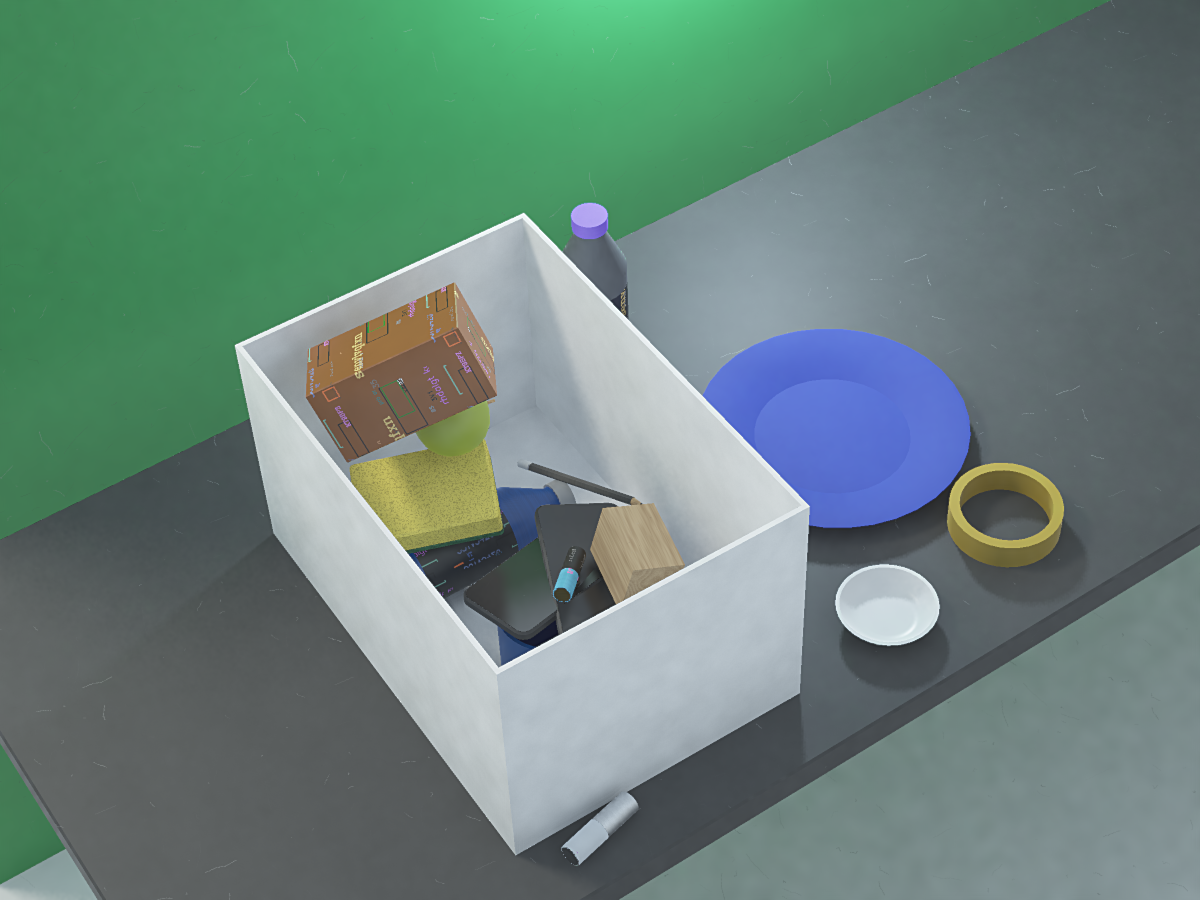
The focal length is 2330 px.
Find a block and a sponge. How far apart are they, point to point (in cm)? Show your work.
Block: pixel (633, 549), depth ≈ 173.0 cm
Sponge: pixel (432, 497), depth ≈ 181.7 cm
Offset across the image ≈ 16.0 cm
Depth offset = 181.7 - 173.0 = 8.7 cm
Distance = sqrt(offset across the image^2 + depth offset^2) = sqrt(16.0^2 + 8.7^2) = 18.2 cm
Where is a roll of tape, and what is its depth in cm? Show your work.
Position in the image: (1012, 482)
Edges: (949, 505), (1061, 524)
Span in pixels = sqrt((1061 - 949)^2 + (524 - 505)^2) = 114 px
Physical span ≈ 9.1 cm
Distance = focal length * physical span / span in pixels = 2330 * 9.1 / 114 = 186.0 cm
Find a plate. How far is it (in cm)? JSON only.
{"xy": [846, 421], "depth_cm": 199.7}
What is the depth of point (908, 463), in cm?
196.0
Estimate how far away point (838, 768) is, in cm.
250.1
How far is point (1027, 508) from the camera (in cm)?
193.0
